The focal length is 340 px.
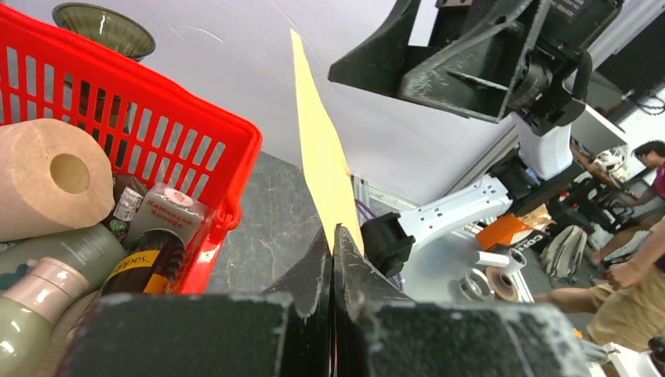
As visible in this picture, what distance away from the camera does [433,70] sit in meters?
0.211

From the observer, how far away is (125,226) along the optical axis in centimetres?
40.8

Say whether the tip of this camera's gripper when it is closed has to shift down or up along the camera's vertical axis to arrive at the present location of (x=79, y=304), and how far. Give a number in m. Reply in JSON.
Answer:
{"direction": "down", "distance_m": 0.091}

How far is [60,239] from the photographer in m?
0.356

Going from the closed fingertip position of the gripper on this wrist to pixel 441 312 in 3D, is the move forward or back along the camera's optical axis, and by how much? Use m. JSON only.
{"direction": "back", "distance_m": 0.117}

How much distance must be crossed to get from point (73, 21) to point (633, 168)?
3.911 metres

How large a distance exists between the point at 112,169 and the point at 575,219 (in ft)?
11.351

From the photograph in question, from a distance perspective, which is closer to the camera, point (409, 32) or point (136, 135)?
point (409, 32)

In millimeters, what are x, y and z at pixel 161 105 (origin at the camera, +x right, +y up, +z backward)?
(-184, 87, -350)

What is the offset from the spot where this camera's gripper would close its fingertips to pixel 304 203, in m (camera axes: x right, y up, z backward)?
(-0.067, -0.010, -0.553)

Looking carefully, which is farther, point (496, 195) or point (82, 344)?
point (496, 195)

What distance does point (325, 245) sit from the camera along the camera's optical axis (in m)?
0.115

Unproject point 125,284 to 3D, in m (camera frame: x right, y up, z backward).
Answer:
(-0.195, -0.088, -0.308)

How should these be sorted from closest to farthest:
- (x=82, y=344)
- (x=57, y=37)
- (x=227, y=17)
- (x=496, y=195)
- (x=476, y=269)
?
1. (x=82, y=344)
2. (x=57, y=37)
3. (x=496, y=195)
4. (x=227, y=17)
5. (x=476, y=269)

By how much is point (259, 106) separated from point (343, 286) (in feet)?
2.329

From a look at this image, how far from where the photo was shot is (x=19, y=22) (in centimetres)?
30.8

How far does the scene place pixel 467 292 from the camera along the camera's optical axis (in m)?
0.750

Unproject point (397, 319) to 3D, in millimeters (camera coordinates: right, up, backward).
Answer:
(6, -12, -32)

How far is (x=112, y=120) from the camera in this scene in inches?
14.59

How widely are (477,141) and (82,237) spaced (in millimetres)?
755

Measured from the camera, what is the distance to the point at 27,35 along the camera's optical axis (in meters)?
0.312

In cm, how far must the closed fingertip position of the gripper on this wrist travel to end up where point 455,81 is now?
14.1

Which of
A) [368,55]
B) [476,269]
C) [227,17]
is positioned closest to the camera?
[368,55]

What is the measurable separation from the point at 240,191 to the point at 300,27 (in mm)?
459

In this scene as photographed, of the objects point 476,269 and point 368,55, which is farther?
point 476,269

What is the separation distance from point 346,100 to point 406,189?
29.6cm

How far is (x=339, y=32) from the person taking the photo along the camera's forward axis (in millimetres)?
640
